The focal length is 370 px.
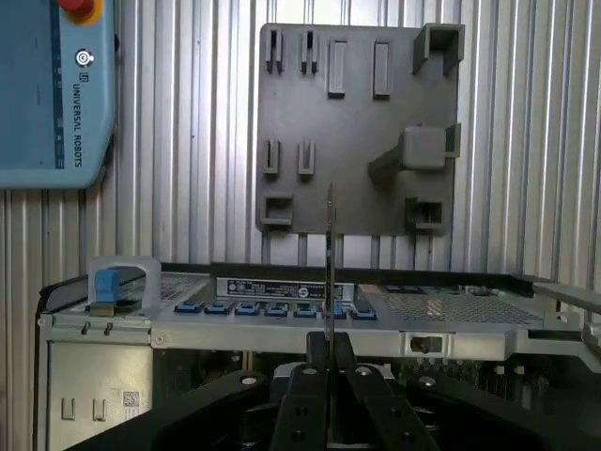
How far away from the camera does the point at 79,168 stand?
0.355 metres

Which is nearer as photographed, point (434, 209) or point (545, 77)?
point (434, 209)

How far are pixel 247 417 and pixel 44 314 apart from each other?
0.195 meters

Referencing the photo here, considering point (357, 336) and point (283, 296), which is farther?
point (283, 296)

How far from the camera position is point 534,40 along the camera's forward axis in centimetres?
39.4

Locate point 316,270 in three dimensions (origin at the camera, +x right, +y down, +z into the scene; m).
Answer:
(0.018, 0.042, 0.385)

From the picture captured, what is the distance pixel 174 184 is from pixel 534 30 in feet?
1.383

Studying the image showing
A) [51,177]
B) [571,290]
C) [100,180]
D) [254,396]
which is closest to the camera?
[254,396]

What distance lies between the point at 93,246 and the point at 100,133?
12.1cm

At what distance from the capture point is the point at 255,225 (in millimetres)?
397

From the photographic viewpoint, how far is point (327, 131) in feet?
1.270

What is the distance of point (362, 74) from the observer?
0.384 meters

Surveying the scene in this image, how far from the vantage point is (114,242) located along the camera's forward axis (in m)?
0.393

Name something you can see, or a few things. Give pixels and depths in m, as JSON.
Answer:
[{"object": "fixture plate", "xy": [357, 132], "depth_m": 0.387}, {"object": "blue teach pendant", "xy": [46, 93], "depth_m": 0.355}]

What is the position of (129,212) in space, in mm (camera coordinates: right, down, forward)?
(-182, -18, 392)

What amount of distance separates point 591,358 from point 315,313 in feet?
0.623

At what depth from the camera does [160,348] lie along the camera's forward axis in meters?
0.229

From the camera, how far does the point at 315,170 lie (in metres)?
0.390
